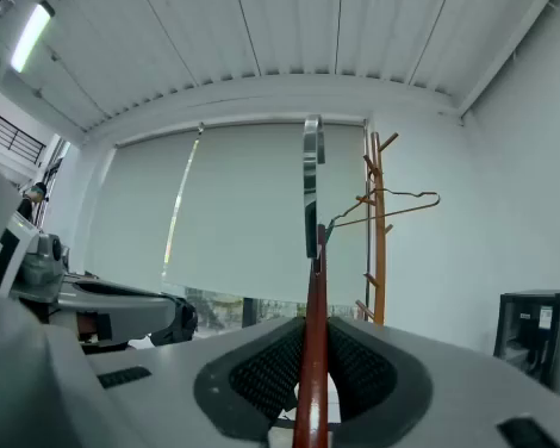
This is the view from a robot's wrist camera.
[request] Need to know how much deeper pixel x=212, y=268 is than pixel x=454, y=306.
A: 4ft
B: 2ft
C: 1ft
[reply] B
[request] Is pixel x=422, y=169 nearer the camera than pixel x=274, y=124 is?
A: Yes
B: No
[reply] A
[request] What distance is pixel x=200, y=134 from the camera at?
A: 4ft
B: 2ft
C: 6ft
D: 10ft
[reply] C
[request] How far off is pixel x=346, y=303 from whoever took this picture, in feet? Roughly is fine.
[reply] 4ft
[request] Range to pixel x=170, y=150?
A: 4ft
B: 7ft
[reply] B
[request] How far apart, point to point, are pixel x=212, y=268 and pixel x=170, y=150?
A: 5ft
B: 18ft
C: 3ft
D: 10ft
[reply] A
